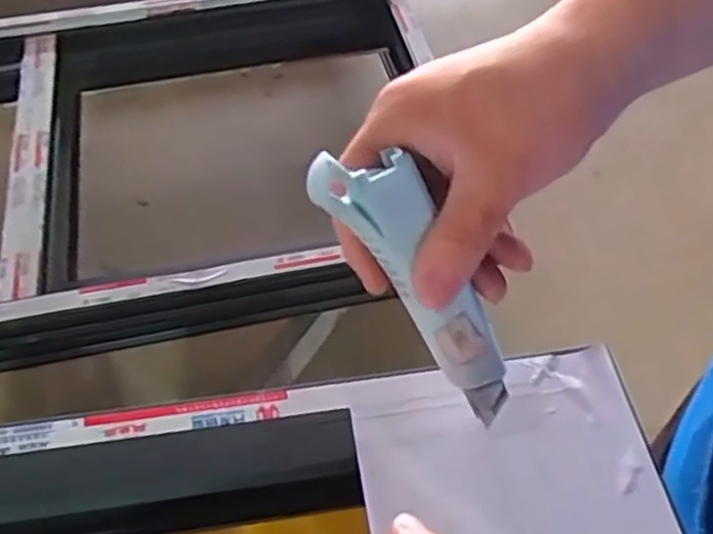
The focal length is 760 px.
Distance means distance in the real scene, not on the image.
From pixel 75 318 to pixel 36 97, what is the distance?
23.24 inches

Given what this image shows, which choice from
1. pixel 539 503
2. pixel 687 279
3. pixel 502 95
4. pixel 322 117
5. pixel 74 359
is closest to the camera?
pixel 502 95

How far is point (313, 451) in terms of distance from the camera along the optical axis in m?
0.393

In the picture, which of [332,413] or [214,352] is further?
[214,352]

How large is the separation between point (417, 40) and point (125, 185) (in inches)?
31.09

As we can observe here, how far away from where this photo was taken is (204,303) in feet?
4.173

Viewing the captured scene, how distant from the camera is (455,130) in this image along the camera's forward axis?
0.297m

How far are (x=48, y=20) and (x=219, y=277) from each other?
81.7cm

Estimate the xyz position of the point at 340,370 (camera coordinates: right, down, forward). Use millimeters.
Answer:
(-33, 218, 1591)

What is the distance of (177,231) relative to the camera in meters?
1.866

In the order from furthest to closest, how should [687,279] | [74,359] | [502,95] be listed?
[687,279] > [74,359] > [502,95]

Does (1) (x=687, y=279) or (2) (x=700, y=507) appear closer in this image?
(2) (x=700, y=507)

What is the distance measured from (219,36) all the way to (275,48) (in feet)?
0.494

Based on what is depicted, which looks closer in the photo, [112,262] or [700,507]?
[700,507]

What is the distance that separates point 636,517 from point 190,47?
167.8 cm

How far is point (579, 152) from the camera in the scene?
0.995 ft

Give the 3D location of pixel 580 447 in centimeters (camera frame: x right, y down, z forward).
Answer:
(11.3, 9.1, 38.4)

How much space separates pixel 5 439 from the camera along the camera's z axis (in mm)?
387

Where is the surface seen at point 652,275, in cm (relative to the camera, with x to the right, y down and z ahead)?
(66.3, 2.0, 170.4)

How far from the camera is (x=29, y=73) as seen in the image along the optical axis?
1.622 m

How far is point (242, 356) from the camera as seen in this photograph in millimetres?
1516

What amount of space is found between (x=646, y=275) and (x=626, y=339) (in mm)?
155

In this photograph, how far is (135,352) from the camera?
145.1 centimetres
